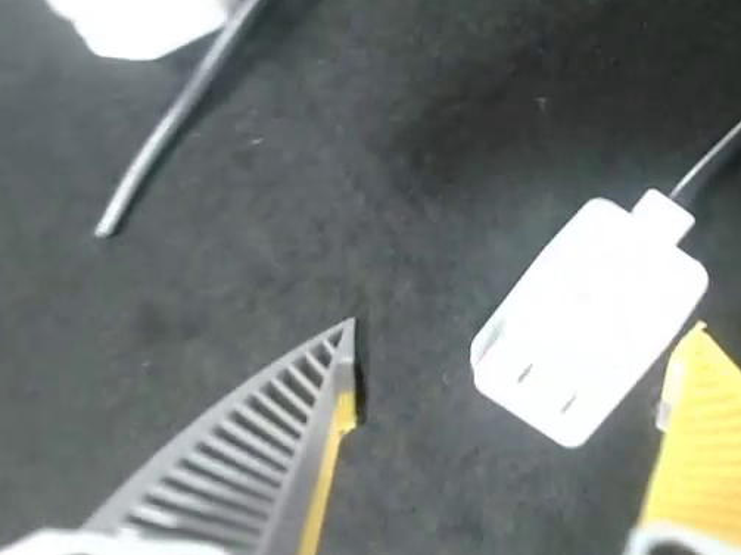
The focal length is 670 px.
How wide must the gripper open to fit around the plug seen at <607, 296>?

about 32 mm

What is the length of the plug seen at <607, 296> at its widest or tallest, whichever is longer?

about 57 mm

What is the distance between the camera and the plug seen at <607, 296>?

about 140 mm

